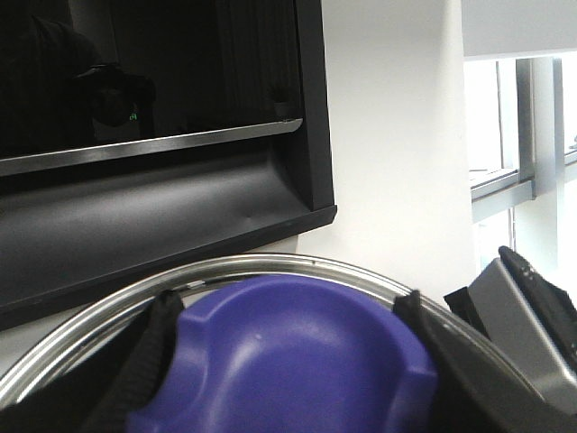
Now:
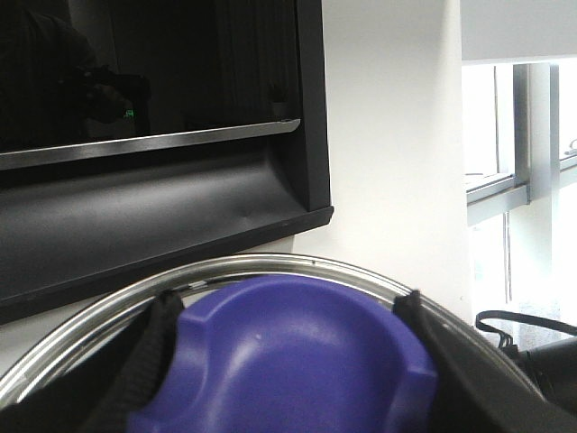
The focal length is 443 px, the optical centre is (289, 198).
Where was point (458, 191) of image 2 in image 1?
[463, 188]
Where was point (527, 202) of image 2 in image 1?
[533, 197]
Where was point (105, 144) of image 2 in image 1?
[109, 148]
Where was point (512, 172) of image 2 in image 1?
[517, 168]
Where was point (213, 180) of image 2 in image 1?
[216, 182]
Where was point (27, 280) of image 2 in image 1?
[33, 284]
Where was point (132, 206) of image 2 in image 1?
[137, 208]
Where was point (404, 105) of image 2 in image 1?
[406, 103]
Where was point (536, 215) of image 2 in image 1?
[542, 210]
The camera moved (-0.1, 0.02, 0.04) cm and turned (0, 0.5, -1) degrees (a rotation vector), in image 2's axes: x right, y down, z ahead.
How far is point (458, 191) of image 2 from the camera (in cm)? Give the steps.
Same point in image 1: (463, 188)
Lens distortion: small
With the camera's turn undone = (463, 188) rotated by (0, -0.5, 1) degrees = (459, 191)
Shift in x = 459 - 458 = 1 px, too small to triangulate
Depth by eye ~ 81.1 cm
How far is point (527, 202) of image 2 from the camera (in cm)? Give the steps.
Same point in image 1: (533, 197)
Lens distortion: small
With the camera's turn undone = (533, 197) rotated by (0, -0.5, 1) degrees = (528, 201)
Shift in x = 528 - 527 = 1 px, too small to triangulate
Depth by eye ~ 172.0 cm
